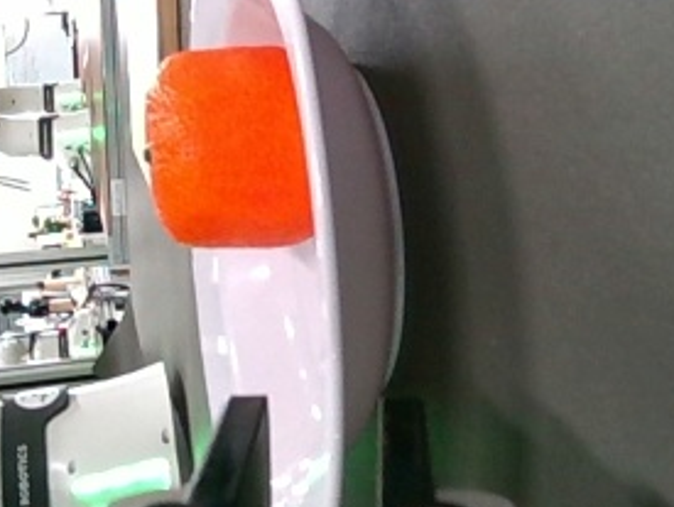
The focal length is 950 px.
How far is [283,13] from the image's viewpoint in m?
0.206

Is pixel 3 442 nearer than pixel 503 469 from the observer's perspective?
No

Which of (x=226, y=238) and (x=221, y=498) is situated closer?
(x=221, y=498)

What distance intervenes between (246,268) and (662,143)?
0.792 feet

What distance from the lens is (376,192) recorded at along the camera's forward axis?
225 mm

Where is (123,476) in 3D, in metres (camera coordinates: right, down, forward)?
(-0.171, 0.177, 0.797)

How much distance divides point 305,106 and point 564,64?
2.11 inches

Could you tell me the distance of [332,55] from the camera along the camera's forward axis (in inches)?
9.11

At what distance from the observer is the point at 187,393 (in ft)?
2.554

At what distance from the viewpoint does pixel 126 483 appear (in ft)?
2.613

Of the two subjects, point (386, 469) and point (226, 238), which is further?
point (226, 238)

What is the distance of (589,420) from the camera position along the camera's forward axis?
168 millimetres

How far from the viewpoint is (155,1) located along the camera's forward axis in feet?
2.237

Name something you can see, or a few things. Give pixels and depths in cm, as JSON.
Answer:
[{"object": "orange", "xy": [229, 145], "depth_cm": 25.8}]

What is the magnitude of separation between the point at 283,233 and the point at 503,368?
0.099m

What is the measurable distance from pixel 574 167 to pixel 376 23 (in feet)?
0.366

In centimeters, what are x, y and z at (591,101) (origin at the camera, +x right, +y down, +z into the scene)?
(4.3, -2.6, 15.6)

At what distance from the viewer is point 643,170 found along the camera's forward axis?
14.5cm
